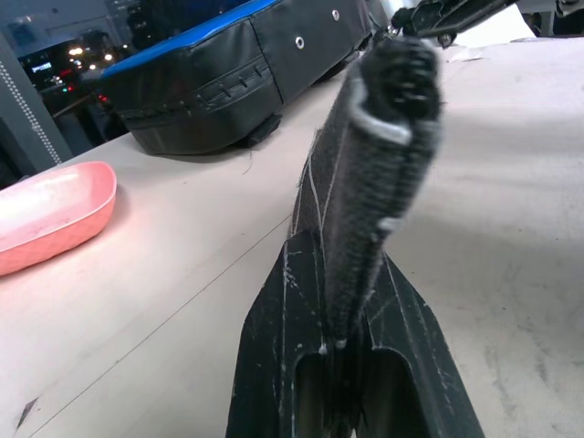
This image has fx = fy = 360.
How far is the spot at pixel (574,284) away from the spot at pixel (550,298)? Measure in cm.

1.5 cm

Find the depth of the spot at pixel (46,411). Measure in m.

0.175 m

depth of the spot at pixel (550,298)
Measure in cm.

16.3 cm

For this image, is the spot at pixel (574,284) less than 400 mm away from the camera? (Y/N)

Y

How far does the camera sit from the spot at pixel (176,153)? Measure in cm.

43.5 cm

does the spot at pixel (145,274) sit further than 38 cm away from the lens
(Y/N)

N

